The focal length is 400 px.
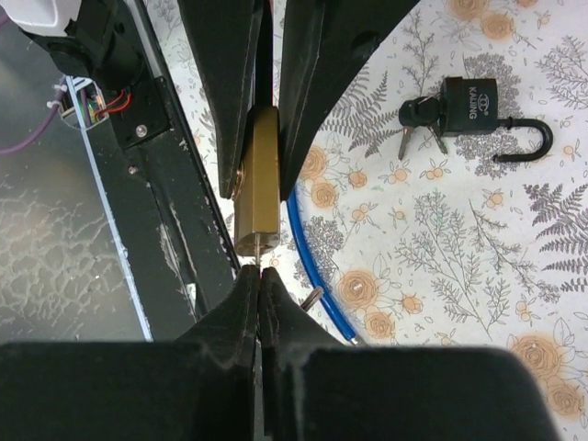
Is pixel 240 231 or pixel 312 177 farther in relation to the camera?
pixel 312 177

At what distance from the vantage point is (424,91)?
433 millimetres

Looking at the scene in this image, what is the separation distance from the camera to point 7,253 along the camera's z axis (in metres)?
0.491

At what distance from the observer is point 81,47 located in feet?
1.214

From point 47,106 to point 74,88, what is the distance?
0.047 metres

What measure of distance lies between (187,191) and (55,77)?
260 millimetres

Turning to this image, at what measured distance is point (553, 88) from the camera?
412mm

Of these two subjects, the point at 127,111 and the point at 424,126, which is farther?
the point at 127,111

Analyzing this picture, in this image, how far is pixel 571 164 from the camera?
401 millimetres

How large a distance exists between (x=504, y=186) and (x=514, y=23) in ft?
0.562

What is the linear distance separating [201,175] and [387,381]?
0.458 meters

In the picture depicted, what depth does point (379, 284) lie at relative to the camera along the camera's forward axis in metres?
0.415

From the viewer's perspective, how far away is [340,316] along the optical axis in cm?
41.0

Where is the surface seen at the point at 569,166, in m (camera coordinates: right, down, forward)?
(0.263, -0.052, 0.401)

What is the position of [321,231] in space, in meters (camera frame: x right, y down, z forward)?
(0.028, 0.011, 0.432)

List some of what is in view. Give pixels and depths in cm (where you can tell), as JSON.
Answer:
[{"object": "blue cable", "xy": [304, 248]}, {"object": "black-headed key", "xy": [418, 112], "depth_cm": 41.1}, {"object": "black padlock", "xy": [471, 103], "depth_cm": 39.7}]

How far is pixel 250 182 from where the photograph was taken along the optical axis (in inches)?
5.15

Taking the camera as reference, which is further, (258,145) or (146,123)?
(146,123)
